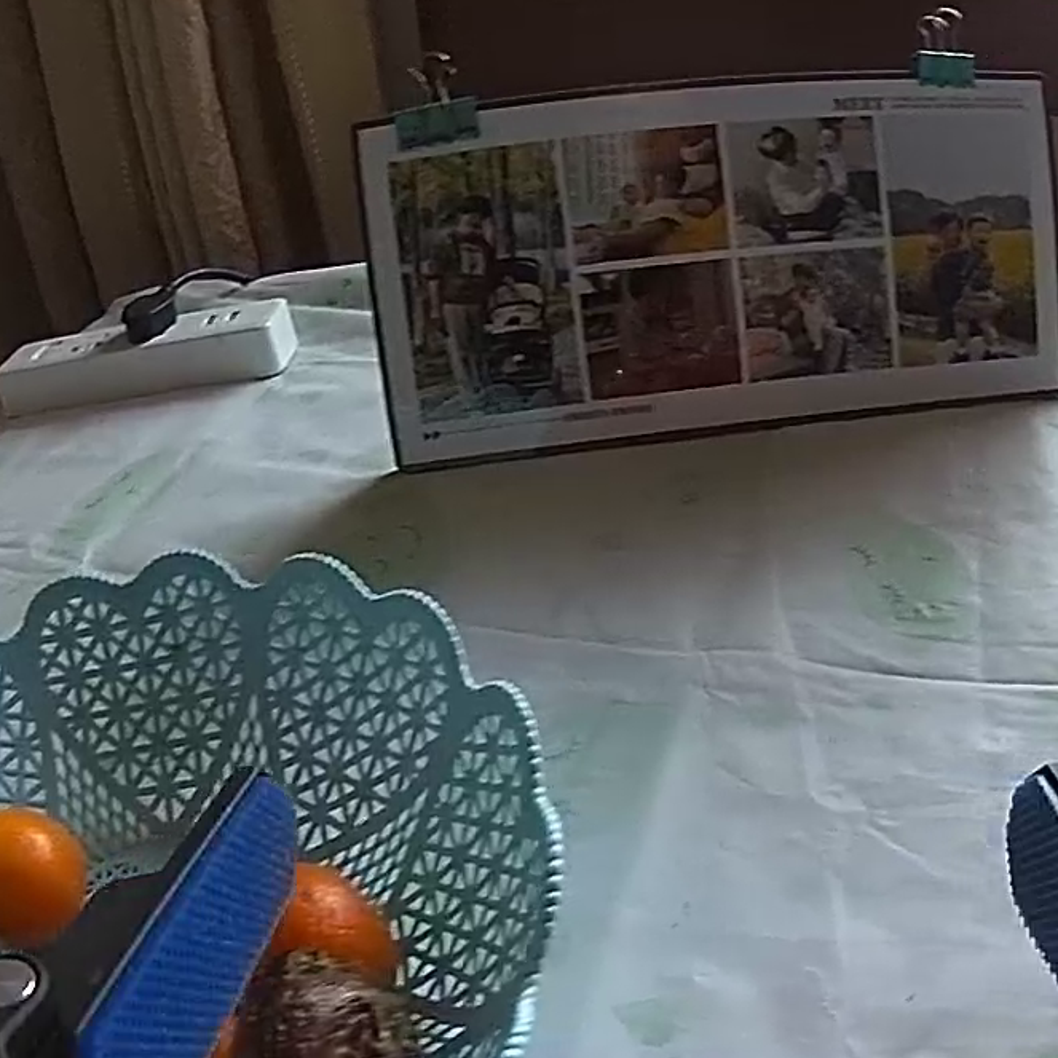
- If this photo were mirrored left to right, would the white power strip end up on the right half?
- yes
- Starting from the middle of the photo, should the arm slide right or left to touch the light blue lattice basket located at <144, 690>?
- left
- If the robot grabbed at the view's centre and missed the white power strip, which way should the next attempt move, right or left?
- left
